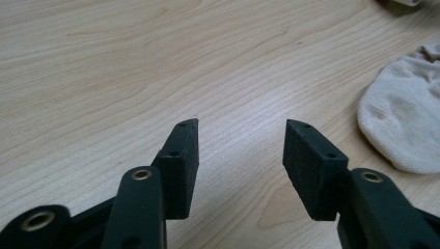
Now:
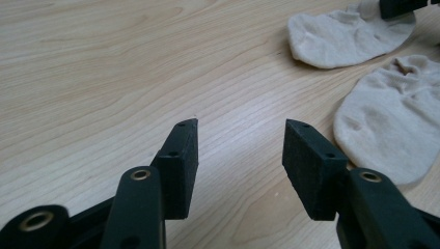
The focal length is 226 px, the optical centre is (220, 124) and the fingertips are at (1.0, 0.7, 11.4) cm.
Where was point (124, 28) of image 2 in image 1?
[145, 20]
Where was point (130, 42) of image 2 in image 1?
[151, 33]
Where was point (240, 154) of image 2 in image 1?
[263, 142]
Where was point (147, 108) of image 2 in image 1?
[171, 97]
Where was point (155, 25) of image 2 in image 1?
[175, 17]
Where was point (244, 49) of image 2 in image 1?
[264, 39]
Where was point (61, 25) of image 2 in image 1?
[85, 19]
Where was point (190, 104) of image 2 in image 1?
[212, 93]
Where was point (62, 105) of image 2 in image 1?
[91, 95]
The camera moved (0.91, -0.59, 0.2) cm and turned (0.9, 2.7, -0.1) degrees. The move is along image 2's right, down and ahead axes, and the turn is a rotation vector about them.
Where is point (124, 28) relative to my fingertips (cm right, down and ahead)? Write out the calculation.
Same point in image 1: (145, 20)
Lens distortion: small
With the camera's turn undone = (145, 20) rotated by (-0.9, -2.7, 0.1) degrees = (134, 22)
Shift in x = 134 - 124 = 10 px
Pixels from centre = 134 - 220 = -86 px
Depth = (focal length · move right - pixels from centre · move ahead) / shift = (226 · 0.91 - (-86) · 0.2) / 10 = (205.66 - (-17.2)) / 10 = 222.86 / 10 = 22.3 cm
Right of the camera ≈ -9.6 cm
Down from the camera ≈ -9.6 cm
Offset = (right, down, depth) - fingertips = (-9.6, -9.6, 22.3) - (1.0, 0.7, 11.4) = (-10.6, -10.3, 10.9) cm
Would the fingertips close on that exact spot? no
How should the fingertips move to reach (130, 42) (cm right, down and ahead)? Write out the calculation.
Same point in image 1: (151, 33)
Lens distortion: small
With the camera's turn undone = (151, 33) rotated by (-0.9, -2.7, 0.1) degrees = (140, 36)
Shift in x = 140 - 130 = 10 px
Pixels from centre = 140 - 220 = -80 px
Depth = (focal length · move right - pixels from centre · move ahead) / shift = (226 · 0.91 - (-80) · 0.2) / 10 = (205.66 - (-16)) / 10 = 221.66 / 10 = 22.2 cm
Right of the camera ≈ -8.9 cm
Down from the camera ≈ -8.2 cm
Offset = (right, down, depth) - fingertips = (-8.9, -8.2, 22.2) - (1.0, 0.7, 11.4) = (-9.9, -8.9, 10.8) cm
Would the fingertips close on that exact spot? no
